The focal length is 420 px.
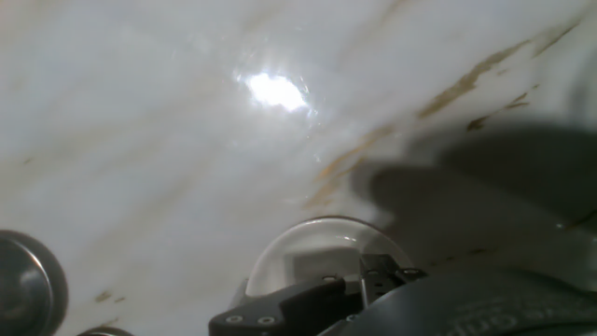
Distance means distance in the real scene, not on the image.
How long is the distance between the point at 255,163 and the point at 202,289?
84 mm

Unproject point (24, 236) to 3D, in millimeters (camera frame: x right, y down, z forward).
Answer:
(-172, 41, 260)

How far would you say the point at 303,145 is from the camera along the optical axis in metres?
0.254

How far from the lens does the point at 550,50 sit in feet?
0.811

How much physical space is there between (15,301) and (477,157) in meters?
0.293

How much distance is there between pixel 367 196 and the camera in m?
0.255

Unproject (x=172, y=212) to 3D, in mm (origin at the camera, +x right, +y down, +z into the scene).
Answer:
(-81, 26, 258)

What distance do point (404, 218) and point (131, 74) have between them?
0.608 feet

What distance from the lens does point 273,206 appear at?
0.257 m

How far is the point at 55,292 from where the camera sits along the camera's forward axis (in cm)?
25.9

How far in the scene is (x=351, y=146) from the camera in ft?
0.831

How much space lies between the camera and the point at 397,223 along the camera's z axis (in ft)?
0.839

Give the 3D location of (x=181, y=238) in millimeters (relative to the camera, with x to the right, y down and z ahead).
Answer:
(-75, 42, 259)

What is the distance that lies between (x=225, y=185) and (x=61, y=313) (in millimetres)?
129

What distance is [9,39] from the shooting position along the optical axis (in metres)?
0.253

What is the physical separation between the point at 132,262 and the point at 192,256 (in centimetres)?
3.7

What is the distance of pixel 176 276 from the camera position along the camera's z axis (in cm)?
26.1

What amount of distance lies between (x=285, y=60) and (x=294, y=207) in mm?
88
